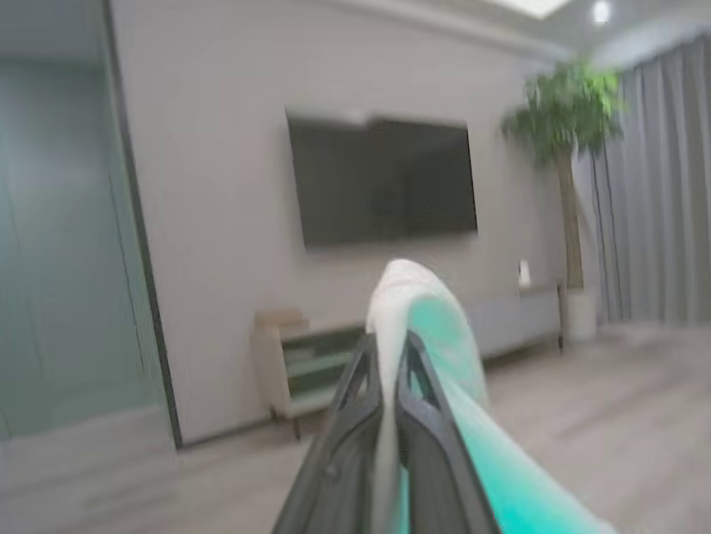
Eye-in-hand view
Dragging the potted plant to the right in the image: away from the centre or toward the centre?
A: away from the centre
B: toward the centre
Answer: A
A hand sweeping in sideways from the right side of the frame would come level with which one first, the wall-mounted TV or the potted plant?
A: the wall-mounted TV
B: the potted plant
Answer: B
